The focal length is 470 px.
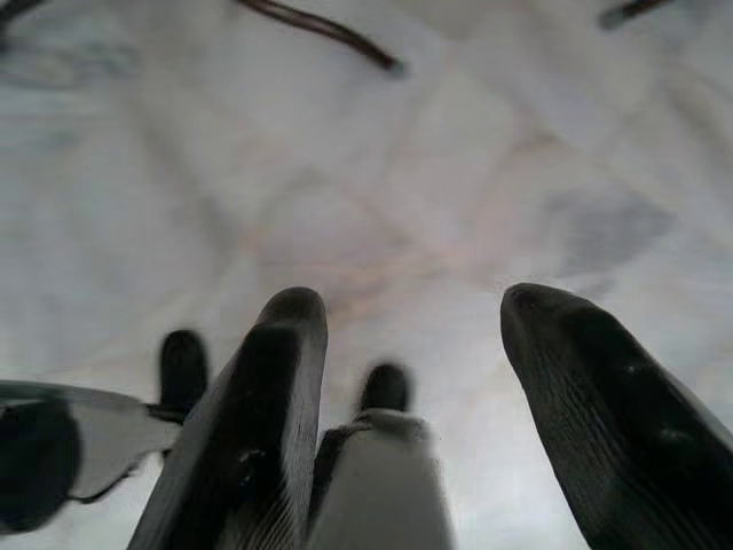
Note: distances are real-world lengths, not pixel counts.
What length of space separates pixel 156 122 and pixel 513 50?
0.592m

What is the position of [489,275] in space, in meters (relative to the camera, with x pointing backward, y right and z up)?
(-0.668, 0.172, -0.006)

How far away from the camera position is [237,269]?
0.686 m

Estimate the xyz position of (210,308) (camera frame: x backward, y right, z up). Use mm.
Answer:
(-684, -234, -55)

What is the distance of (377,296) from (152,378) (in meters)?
0.356

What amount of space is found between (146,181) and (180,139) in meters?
0.089

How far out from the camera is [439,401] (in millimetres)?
649

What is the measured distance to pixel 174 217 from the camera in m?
0.738

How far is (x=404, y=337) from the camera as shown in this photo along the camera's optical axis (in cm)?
66.0

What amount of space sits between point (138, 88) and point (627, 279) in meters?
0.827

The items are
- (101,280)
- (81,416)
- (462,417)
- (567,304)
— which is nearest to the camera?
(567,304)

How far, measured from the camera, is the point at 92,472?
0.359 meters

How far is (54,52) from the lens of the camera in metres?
0.784

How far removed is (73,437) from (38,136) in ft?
2.161

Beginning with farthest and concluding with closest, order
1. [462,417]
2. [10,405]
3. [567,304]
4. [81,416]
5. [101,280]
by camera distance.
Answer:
[101,280] > [462,417] > [81,416] > [10,405] > [567,304]

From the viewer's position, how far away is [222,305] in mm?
680

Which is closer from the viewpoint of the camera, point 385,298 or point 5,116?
point 385,298

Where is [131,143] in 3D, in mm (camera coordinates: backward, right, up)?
(-766, -395, 211)

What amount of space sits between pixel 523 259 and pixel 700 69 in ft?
1.486

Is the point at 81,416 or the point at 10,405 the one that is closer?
the point at 10,405

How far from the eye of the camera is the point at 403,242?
2.200 ft

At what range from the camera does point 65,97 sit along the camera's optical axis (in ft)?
2.557

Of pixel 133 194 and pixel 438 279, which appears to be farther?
pixel 133 194
